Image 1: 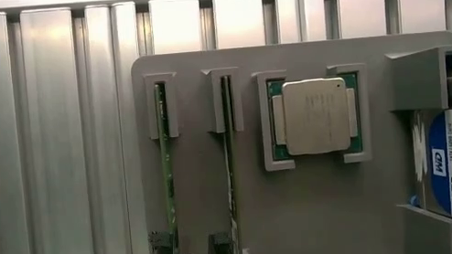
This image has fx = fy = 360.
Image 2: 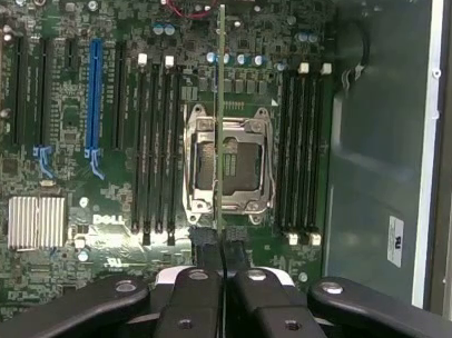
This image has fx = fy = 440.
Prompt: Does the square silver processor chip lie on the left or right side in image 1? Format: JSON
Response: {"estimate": "right"}

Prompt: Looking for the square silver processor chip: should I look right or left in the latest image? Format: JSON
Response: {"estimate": "left"}

